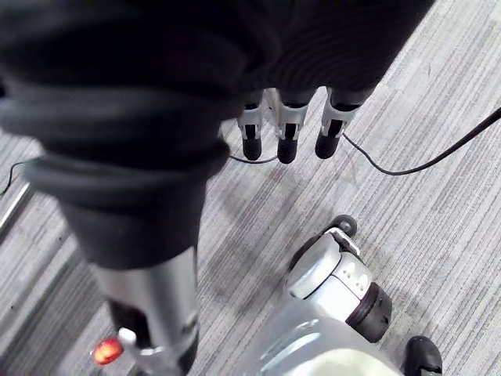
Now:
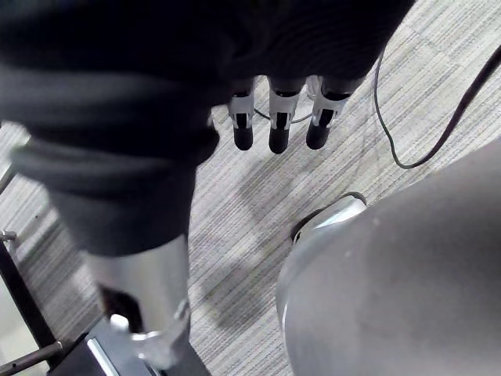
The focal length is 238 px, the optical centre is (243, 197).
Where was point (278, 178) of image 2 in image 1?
[266, 213]
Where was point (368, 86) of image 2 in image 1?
hidden
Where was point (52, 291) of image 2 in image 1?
out of view
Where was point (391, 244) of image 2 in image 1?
moved
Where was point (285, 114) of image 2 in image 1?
moved
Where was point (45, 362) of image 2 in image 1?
out of view
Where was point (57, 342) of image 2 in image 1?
out of view
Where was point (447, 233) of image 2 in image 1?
moved
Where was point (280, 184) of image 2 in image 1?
[269, 219]
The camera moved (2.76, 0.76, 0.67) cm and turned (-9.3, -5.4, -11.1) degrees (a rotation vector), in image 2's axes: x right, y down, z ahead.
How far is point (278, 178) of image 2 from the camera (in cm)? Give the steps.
In image 1: (266, 213)
Lens distortion: small
Corrected for the turn = (266, 213) rotated by (9.3, 5.4, 11.1) degrees = (289, 181)
Parallax in x = 289 - 278 = 11 px
Pixels from centre = 289 - 243 = 46 px
Depth = (focal length × move right - pixels from centre × move ahead) / parallax = (238 × 2.76 - 46 × 0.67) / 11 = (656.88 - 30.82) / 11 = 626.06 / 11 = 56.9 cm
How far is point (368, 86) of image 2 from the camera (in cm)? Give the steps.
In image 1: hidden, so can't triangulate
Depth ≈ 54.2 cm
